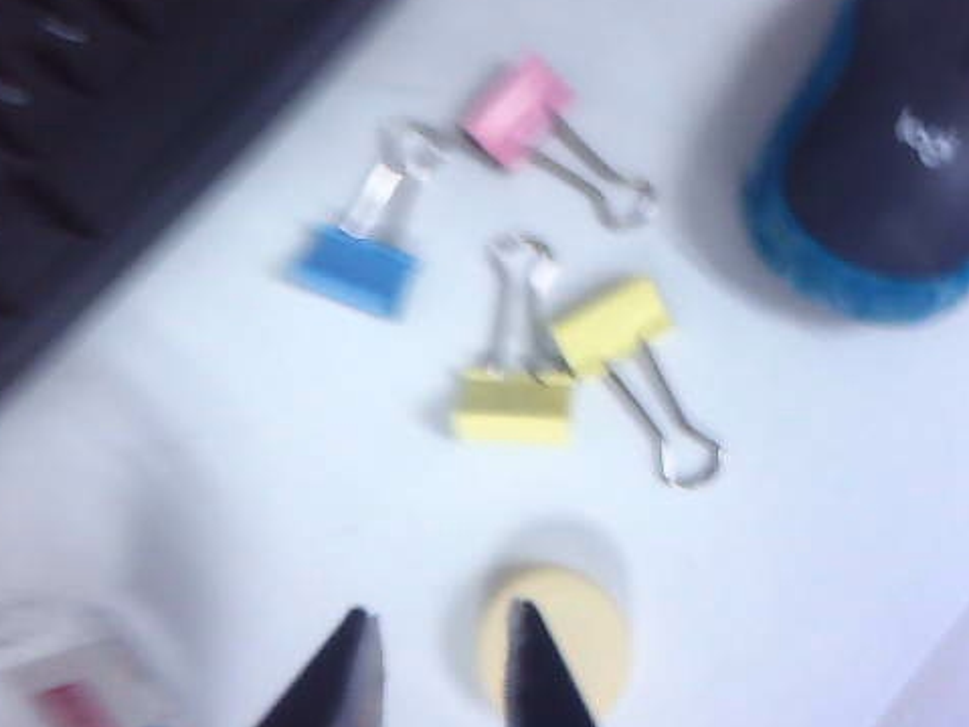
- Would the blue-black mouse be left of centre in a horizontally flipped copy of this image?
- yes
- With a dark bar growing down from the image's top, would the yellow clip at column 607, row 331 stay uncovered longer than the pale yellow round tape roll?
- no
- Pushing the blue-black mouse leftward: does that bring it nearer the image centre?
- yes
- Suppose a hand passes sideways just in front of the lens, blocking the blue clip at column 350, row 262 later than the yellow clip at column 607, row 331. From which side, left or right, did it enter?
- right
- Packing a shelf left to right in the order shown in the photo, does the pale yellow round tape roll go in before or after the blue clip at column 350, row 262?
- after
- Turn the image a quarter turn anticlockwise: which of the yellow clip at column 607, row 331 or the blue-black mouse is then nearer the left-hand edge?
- the blue-black mouse
